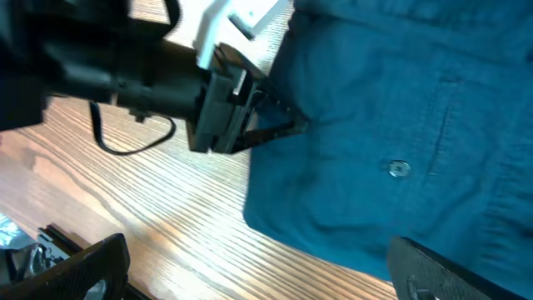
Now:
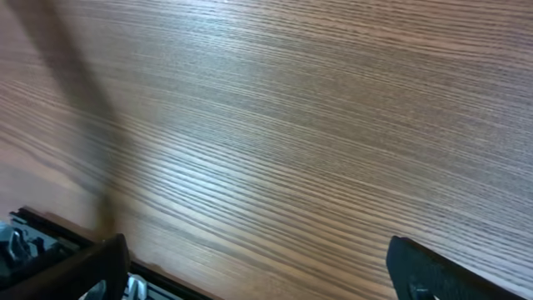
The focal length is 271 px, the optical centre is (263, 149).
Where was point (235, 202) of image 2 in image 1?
[257, 253]
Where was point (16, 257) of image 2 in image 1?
[34, 273]
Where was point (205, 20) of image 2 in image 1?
hidden
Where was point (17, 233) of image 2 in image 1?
[40, 250]
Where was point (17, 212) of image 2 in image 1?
[44, 229]
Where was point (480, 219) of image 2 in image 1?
out of view
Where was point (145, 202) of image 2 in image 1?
[169, 238]
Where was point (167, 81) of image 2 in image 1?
hidden
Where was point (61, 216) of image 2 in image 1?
[84, 238]
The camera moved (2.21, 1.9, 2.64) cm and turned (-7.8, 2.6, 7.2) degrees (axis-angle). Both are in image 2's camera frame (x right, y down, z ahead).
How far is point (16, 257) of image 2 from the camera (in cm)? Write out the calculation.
Same point in image 1: (34, 273)
Lens distortion: small
Without the rotation = (34, 273) rotated by (7.8, -2.6, -7.2) degrees = (41, 262)
Shift in x = 41 − 16 = 25 px
Pixels from centre = 41 − 263 = -222 px
Depth = (focal length × move right − pixels from centre × move ahead) ÷ shift = (271 × 2.21 − (-222) × 2.64) ÷ 25 = (598.91 − (-586.08)) ÷ 25 = 1184.99 ÷ 25 = 47.4 cm
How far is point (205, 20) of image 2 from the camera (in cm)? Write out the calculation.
Same point in image 1: hidden, so can't triangulate
Estimated depth ≈ 26.4 cm
